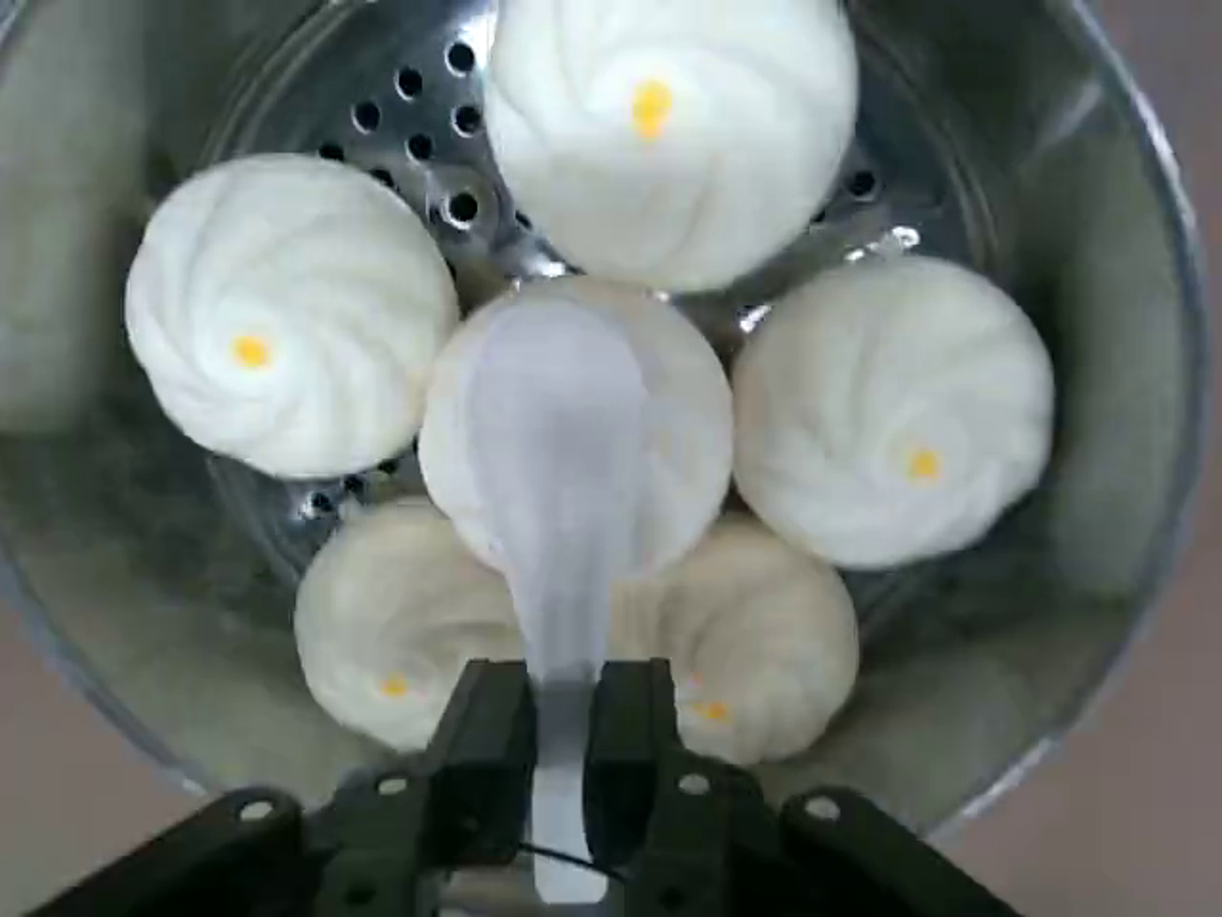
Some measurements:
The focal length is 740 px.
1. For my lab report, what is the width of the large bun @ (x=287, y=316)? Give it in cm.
about 6.9 cm
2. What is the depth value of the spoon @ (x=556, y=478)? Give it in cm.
about 14.1 cm
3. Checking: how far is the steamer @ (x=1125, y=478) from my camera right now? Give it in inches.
about 6.0 in
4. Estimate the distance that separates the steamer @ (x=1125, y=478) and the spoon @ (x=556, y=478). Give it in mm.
about 117 mm
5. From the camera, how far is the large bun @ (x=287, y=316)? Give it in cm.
about 16.1 cm
